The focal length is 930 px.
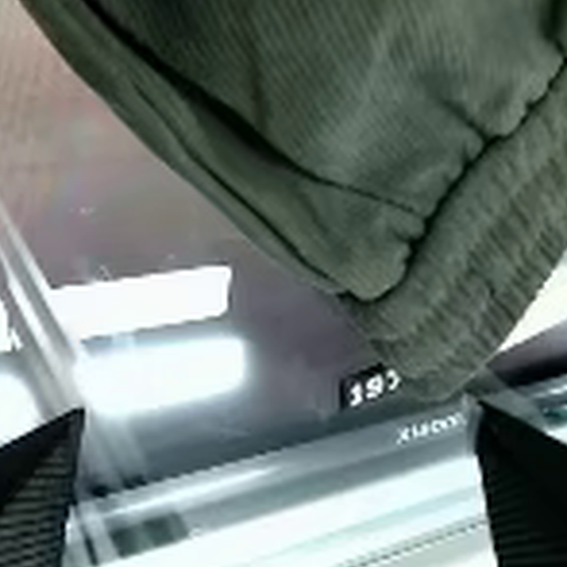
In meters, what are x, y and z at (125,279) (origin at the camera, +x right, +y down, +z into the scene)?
(-0.035, -0.001, 0.204)

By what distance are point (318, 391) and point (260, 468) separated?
0.091ft

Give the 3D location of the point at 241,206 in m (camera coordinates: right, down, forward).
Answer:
(-0.009, -0.016, 0.192)

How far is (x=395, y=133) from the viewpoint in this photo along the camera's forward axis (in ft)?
0.661

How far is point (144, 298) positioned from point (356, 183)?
5.4 centimetres

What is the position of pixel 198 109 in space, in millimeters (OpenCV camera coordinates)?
(-17, -34, 181)

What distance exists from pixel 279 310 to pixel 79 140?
0.072 meters

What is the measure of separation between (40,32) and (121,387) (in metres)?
0.087

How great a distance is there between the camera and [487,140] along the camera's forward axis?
0.737 ft

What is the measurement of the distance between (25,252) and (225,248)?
47 millimetres

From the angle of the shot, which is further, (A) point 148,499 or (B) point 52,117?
(A) point 148,499

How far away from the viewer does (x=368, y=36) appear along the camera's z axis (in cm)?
17.8

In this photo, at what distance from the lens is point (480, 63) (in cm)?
19.9

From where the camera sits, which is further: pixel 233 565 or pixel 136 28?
pixel 233 565

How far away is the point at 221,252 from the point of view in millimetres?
214

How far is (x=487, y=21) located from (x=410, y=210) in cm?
4.7

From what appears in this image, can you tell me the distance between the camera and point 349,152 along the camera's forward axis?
0.197m

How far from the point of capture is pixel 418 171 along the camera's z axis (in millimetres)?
216

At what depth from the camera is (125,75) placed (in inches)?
6.83

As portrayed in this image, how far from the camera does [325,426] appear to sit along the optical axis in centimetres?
26.3
